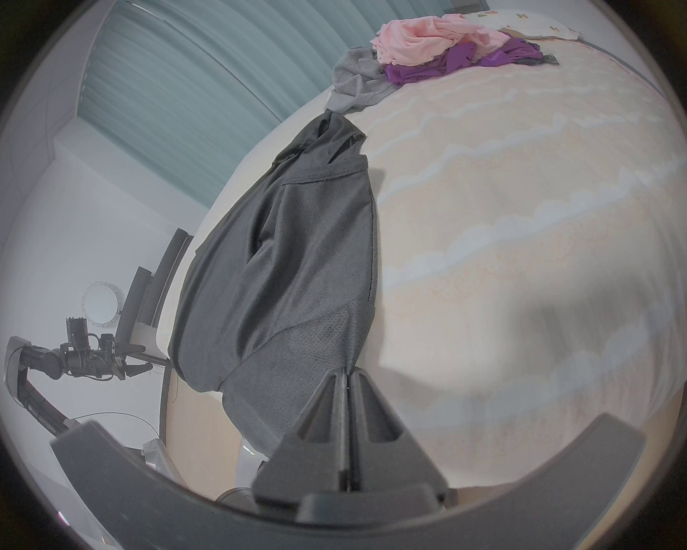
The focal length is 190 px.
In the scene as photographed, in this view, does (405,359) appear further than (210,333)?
No

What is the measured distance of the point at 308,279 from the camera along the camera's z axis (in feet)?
0.46

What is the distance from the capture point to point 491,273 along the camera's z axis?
0.08m

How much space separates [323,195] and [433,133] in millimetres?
125

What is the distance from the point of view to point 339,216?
0.461 ft

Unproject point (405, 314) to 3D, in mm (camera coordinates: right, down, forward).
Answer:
(34, 21, 97)

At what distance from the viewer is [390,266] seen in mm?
114

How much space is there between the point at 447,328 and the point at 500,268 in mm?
40

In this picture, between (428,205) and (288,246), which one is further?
(288,246)

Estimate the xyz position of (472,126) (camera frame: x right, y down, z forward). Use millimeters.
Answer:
(117, -135, 118)

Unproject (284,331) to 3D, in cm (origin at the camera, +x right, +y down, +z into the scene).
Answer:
(-4.2, 4.0, 12.7)

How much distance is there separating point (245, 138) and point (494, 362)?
207.7cm

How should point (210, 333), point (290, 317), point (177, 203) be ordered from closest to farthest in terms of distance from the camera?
point (290, 317) < point (210, 333) < point (177, 203)

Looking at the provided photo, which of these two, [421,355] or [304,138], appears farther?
[304,138]

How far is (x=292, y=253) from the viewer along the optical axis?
0.498 feet

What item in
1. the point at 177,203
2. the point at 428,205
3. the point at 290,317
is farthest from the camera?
the point at 177,203

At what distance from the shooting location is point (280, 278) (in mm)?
150

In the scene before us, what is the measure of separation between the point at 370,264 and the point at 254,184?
40.8 cm

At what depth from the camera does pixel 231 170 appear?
1.67m

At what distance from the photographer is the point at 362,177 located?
0.14 metres

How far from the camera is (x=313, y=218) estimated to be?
152 millimetres

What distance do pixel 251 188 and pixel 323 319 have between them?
0.42 m
